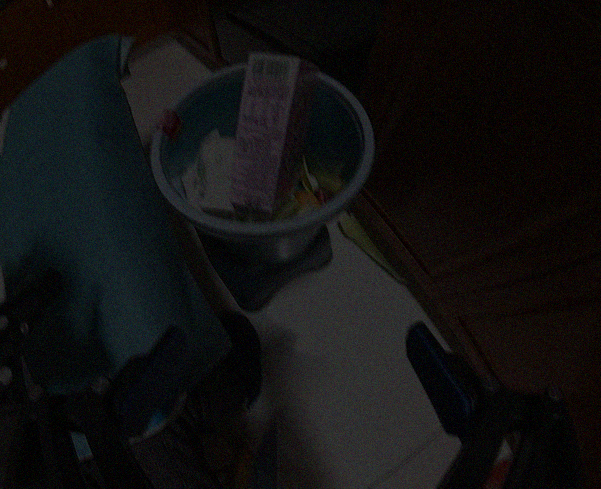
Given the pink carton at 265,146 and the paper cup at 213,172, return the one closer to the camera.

The pink carton

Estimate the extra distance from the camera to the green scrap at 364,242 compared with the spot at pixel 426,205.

0.250 meters

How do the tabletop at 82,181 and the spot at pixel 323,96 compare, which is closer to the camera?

The tabletop at 82,181

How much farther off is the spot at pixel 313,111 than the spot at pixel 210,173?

0.051 meters

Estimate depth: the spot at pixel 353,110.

0.273 meters

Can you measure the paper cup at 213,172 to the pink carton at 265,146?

0.083 meters

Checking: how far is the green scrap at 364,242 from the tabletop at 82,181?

0.603 meters

